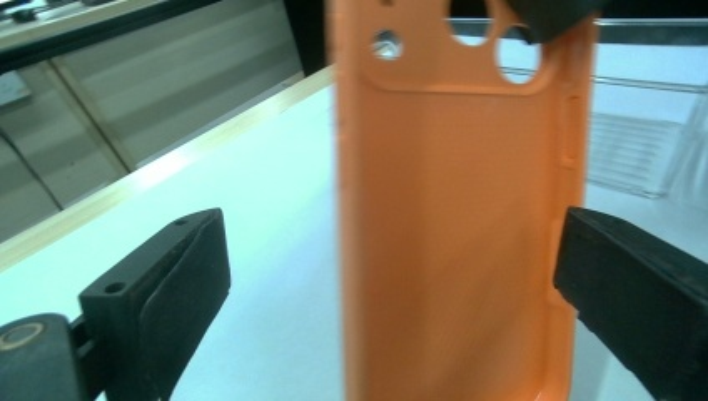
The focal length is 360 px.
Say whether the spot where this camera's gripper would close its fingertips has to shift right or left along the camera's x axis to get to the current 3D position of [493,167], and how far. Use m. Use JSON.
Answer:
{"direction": "right", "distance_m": 0.032}

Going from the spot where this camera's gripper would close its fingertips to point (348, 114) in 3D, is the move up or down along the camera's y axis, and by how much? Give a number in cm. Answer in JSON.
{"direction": "up", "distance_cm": 2.8}

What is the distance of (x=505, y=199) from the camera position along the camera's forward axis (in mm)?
111

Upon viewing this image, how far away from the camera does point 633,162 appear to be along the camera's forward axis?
25.0cm

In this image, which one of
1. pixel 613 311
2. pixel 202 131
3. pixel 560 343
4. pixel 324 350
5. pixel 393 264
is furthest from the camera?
pixel 202 131

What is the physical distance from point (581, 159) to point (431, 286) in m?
0.06

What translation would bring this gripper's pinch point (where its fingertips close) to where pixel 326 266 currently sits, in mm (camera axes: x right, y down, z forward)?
(-28, 34, 117)

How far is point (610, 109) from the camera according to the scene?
0.30 meters

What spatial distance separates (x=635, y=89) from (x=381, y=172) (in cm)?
34.3

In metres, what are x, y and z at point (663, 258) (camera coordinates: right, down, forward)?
(0.059, 0.011, 0.068)

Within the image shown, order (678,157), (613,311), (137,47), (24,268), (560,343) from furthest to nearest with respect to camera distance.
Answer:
(137,47) → (24,268) → (678,157) → (560,343) → (613,311)

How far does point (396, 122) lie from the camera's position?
9.5 cm

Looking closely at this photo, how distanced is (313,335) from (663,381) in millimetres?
156

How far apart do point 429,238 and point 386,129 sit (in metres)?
0.03

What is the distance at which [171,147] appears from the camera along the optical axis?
1.45 meters

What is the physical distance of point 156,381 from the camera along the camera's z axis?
0.06 meters

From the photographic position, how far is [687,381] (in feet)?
0.20

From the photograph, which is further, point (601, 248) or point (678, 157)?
point (678, 157)

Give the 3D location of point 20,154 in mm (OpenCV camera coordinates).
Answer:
(-1018, -141, 1097)

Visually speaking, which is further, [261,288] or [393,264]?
[261,288]

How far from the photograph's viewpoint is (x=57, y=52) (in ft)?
2.70

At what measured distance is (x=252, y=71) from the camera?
1.62m

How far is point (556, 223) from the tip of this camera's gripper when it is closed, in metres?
0.06

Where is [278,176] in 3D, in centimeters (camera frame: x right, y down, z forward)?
(-6.8, -2.2, 32.2)

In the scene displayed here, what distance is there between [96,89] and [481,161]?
1464mm

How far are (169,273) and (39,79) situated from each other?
1.42 metres

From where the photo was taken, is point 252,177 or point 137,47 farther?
point 137,47
